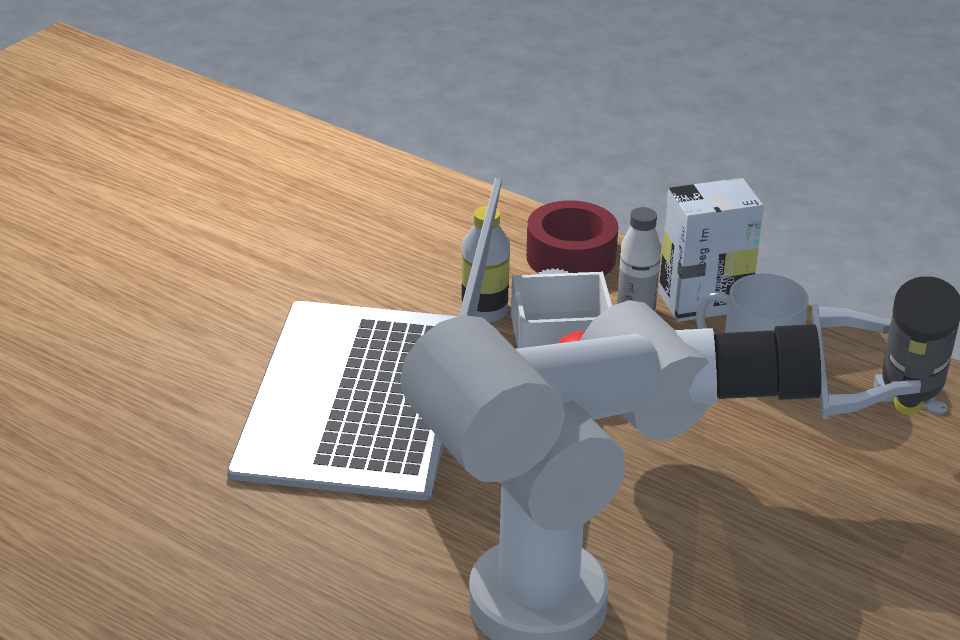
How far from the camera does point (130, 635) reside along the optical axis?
1.768 m

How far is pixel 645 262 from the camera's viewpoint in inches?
84.17

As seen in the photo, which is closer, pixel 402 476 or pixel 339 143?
pixel 402 476

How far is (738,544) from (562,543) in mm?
252

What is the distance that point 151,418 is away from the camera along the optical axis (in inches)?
80.03

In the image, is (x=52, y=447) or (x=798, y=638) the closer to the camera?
(x=798, y=638)

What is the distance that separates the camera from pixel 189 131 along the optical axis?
8.322ft

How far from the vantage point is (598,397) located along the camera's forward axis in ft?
5.700

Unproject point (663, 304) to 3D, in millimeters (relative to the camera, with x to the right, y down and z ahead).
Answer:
(218, -18, 2225)

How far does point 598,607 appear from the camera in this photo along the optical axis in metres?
1.763

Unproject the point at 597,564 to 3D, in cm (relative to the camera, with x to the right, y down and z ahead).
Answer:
(11.3, 23.6, 180.7)

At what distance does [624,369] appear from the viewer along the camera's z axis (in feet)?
5.871

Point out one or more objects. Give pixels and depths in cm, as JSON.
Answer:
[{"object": "bottle", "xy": [640, 259], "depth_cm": 213.5}]

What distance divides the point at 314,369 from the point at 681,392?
1.437 feet

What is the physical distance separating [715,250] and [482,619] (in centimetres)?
59.2

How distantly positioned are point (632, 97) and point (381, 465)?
2.272 metres

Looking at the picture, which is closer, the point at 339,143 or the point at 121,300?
the point at 121,300

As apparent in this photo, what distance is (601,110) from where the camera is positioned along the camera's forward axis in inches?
159.14
